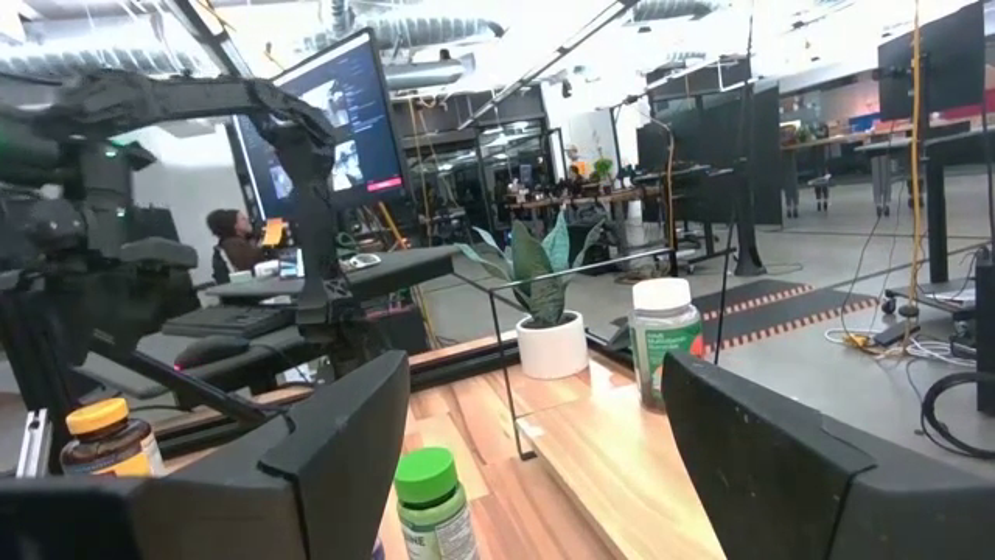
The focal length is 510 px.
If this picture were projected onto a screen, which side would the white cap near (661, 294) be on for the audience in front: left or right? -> right
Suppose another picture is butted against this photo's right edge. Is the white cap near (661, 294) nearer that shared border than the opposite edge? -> yes
